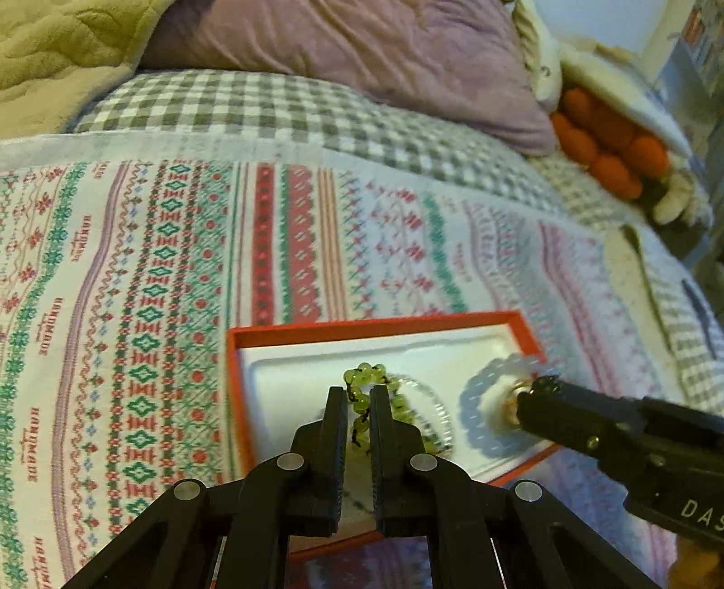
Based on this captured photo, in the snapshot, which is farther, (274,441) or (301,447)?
(274,441)

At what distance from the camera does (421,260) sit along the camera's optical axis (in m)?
0.258

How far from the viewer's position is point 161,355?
6.03 inches

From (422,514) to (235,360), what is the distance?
0.304ft

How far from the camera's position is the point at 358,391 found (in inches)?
5.24

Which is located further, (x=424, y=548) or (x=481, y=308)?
(x=481, y=308)

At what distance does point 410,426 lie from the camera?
0.304 feet

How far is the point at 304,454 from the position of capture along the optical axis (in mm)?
81

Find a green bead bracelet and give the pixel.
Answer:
(362, 372)

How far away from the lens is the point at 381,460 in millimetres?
77

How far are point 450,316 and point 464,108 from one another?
0.459 metres

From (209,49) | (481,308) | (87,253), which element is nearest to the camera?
(87,253)

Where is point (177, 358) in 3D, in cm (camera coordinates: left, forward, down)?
(10.2, 15.7, 3.1)

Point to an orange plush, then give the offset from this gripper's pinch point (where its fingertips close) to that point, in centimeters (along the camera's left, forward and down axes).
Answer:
(611, 150), offset (-62.3, 42.7, -41.3)

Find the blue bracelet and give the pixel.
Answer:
(480, 408)

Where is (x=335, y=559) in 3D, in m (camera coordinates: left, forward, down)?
(0.013, 0.124, 0.129)

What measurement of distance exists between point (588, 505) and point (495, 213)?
0.294 metres

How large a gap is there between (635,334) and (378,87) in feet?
1.711

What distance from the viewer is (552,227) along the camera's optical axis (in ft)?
1.104

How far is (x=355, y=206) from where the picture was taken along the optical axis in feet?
0.814
